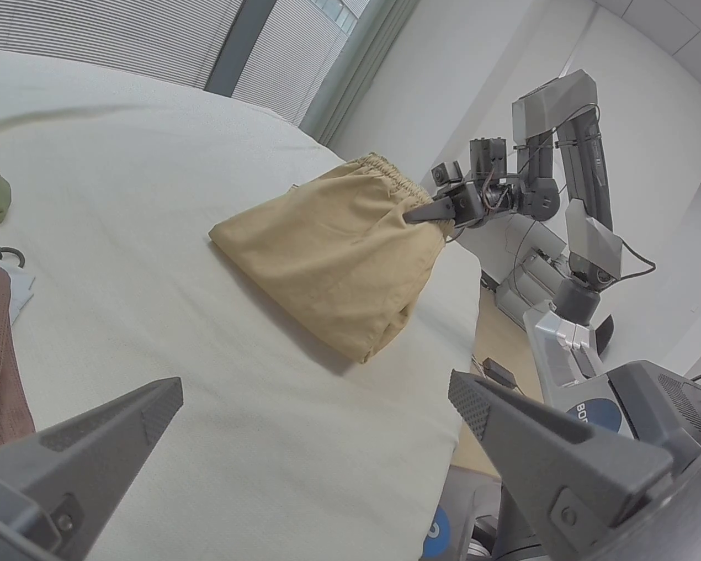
**Question:** How far away does point [343, 289] sit from the point where this was shot?
1) 18 cm 2) 10 cm 3) 5 cm 4) 32 cm
**Answer:** 4

**Question:** What is the depth value of point [170, 176]?
1) 39 cm 2) 85 cm 3) 18 cm 4) 186 cm
**Answer:** 1

**Question:** Which is at less depth: point [464, 384] or point [398, 201]?
1) point [398, 201] 2) point [464, 384]
**Answer:** 2

**Question:** If I drew a straight line from point [343, 289] to point [170, 176], how long would it be?
1) 68 cm 2) 17 cm 3) 34 cm
**Answer:** 3

**Question:** Range to point [514, 369]?
1) 173 cm 2) 18 cm 3) 81 cm 4) 38 cm
**Answer:** 1

**Question:** Estimate the distance between the camera and point [448, 93].
1) 95 cm 2) 174 cm
**Answer:** 2

**Question:** In this picture, how far from the camera is point [316, 481]?
1) 21 cm 2) 5 cm 3) 10 cm 4) 44 cm
**Answer:** 1

**Question:** How far is it from point [514, 369] over to point [448, 93]?
1) 100 cm 2) 368 cm 3) 192 cm
**Answer:** 3

